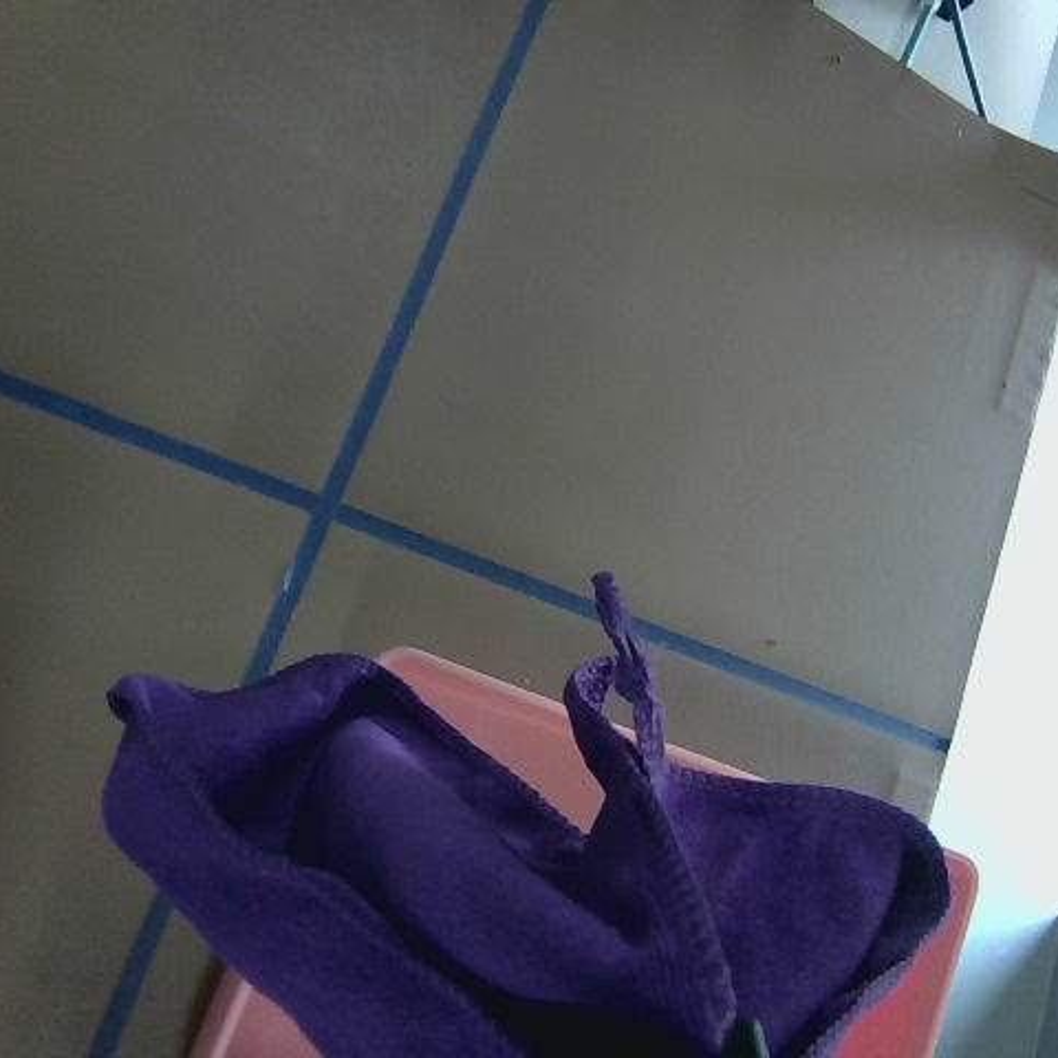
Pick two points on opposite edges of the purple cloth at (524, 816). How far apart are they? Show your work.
Real size ≈ 19.7 cm
Edge pixels: (106, 816), (911, 816)
Size in the image = 911 - 106 = 805 px
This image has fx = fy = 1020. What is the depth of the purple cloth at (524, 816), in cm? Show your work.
Depth = focal length × real size / size in the image = 1020 × 19.7 / 805 = 25.0 cm
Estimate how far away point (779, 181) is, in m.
0.61
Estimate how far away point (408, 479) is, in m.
0.52
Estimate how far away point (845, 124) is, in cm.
63.4
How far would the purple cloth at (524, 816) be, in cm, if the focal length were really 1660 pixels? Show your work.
Depth = focal length × real size / size in the image = 1660 × 19.7 / 805 = 40.6 cm
